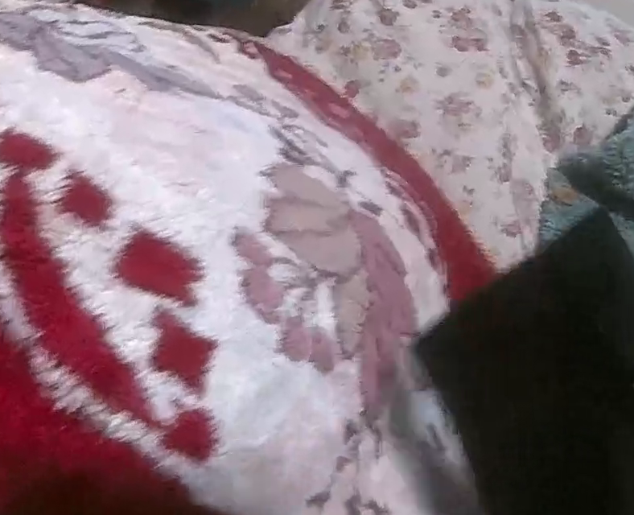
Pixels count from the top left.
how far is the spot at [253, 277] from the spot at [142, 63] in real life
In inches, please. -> I get 6.6 inches.
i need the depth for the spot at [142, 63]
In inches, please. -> Maybe 10.8 inches.
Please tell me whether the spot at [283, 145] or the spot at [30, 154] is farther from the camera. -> The spot at [283, 145] is further.
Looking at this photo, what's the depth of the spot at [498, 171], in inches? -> It's 20.6 inches away.
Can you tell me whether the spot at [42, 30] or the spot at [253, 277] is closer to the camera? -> It's the spot at [253, 277].
